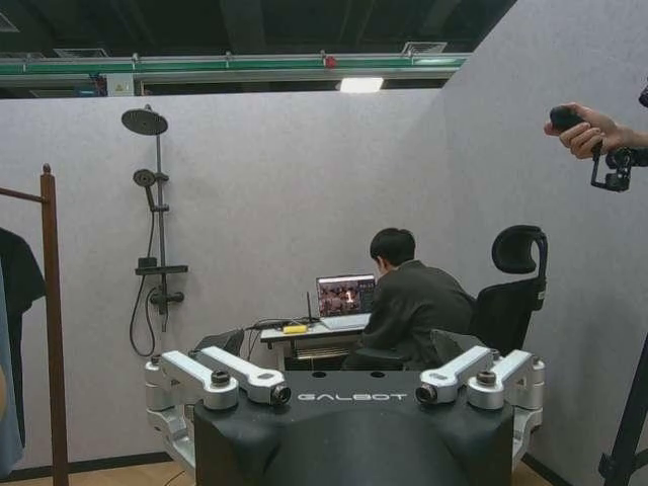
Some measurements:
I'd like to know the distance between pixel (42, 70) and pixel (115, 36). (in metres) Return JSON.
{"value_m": 1.025}
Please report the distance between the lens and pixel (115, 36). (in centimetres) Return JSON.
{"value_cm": 454.1}
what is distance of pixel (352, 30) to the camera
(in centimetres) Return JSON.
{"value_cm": 471.9}
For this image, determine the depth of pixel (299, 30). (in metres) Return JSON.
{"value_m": 4.667}
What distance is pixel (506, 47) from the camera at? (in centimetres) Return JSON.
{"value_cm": 188.7}
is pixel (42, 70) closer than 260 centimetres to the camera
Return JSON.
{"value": false}
